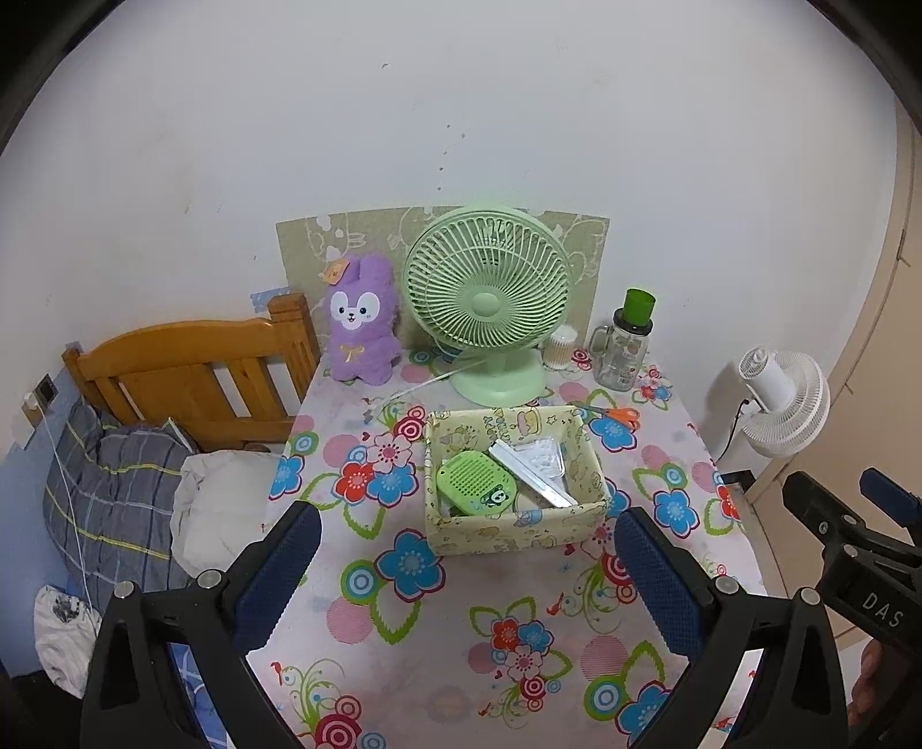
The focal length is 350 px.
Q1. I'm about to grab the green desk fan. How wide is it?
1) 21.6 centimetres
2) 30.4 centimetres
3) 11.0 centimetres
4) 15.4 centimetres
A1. 1

